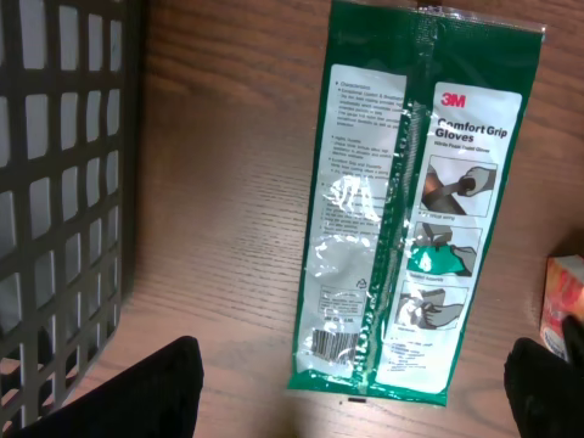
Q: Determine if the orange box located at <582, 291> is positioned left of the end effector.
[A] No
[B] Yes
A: A
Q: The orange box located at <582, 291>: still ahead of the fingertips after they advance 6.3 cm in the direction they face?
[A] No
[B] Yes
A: B
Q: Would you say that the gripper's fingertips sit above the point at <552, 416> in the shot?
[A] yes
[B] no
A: A
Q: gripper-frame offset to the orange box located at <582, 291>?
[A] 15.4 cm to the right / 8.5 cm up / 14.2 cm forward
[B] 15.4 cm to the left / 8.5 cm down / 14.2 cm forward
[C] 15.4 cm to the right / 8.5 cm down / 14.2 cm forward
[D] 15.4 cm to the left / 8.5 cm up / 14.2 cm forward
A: C
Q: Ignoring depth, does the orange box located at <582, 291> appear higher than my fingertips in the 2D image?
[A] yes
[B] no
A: A
